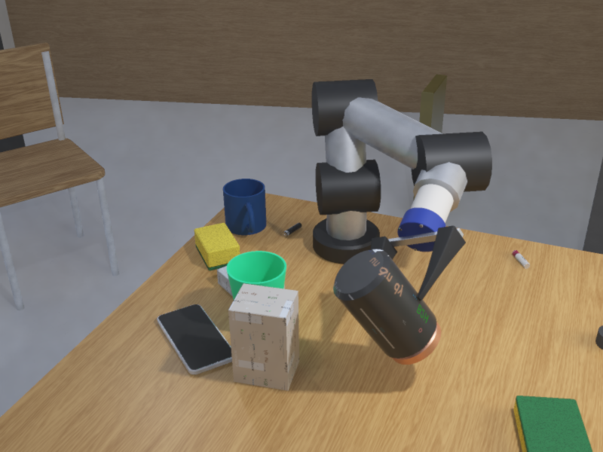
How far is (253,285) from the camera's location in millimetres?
936

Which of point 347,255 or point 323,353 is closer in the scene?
point 323,353

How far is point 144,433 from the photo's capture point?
0.871 meters

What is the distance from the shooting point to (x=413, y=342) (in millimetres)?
874

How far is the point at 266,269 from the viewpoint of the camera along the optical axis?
3.452 ft

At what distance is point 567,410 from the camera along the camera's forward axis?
863 millimetres

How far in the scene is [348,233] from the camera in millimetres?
1192

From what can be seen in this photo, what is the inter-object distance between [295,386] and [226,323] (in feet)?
0.568

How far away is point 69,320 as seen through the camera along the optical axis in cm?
258.8

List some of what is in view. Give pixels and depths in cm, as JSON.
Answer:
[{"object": "mug", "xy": [245, 209], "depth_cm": 125.8}, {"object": "jar", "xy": [387, 306], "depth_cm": 84.3}, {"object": "sponge", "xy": [215, 245], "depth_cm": 118.2}, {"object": "battery", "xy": [521, 259], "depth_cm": 118.7}]

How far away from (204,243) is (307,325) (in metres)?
0.247

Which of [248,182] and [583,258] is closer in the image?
[583,258]

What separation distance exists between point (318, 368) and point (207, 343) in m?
0.164

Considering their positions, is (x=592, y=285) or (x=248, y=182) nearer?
(x=592, y=285)

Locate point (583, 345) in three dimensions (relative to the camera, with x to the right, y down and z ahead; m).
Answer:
(0.401, 0.170, 1.007)

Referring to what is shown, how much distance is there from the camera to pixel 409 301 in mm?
859

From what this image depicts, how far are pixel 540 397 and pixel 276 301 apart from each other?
13.79 inches

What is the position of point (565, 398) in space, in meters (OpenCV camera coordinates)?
(0.328, 0.215, 0.880)
